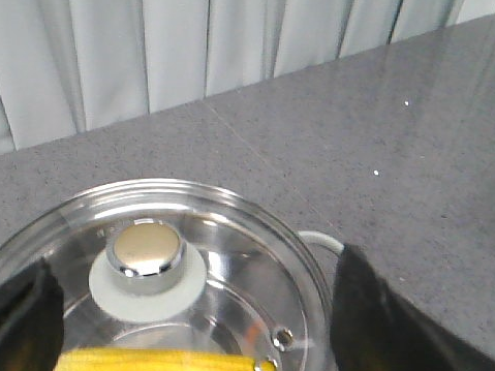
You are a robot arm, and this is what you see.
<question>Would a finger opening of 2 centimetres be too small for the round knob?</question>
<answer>yes</answer>
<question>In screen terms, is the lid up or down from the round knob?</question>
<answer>down</answer>
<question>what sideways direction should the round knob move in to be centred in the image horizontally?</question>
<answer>right</answer>
